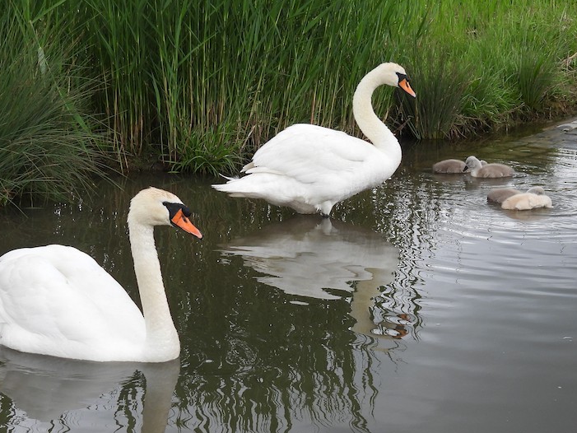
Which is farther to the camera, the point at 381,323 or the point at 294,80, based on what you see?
the point at 294,80

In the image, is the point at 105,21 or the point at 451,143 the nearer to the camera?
the point at 105,21

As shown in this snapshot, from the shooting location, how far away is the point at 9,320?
5.53 meters

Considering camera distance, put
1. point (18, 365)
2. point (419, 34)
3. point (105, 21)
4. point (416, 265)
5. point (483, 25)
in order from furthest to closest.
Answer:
point (483, 25) → point (419, 34) → point (105, 21) → point (416, 265) → point (18, 365)

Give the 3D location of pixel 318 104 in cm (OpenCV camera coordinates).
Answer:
(28, -105, 1005)

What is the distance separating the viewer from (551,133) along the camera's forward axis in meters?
11.4

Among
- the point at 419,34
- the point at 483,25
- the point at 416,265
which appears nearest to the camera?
the point at 416,265

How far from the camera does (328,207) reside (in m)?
8.53

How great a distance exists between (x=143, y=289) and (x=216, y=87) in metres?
4.31

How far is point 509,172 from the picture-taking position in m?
9.50

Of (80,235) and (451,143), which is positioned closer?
(80,235)

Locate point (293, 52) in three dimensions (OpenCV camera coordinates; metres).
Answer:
(0.04, -1.47, 9.64)

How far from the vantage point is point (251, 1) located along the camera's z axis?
9202 mm

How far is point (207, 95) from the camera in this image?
9.45 m

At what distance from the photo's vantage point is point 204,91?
9.18m

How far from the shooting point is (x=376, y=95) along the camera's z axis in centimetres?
1065

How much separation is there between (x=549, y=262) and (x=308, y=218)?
2.44 m

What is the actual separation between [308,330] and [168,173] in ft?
13.5

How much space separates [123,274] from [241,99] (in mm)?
3002

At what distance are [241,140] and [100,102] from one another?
4.25 feet

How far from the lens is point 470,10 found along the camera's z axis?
13.1 m

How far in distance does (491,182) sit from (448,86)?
73.7 inches

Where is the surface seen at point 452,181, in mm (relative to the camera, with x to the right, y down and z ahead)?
(1437, -306, 9420)
